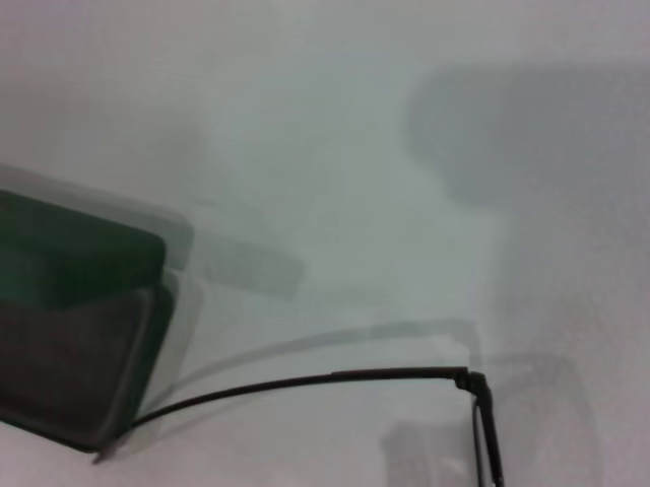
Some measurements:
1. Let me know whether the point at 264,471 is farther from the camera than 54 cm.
no
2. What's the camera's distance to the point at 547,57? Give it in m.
Estimated at 0.255 m.
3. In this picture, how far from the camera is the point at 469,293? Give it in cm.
Estimated at 24.2 cm.
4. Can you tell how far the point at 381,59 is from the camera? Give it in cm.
It's roughly 26.4 cm from the lens.
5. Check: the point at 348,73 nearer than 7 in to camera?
no
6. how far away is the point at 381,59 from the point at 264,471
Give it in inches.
It's about 6.9 in.
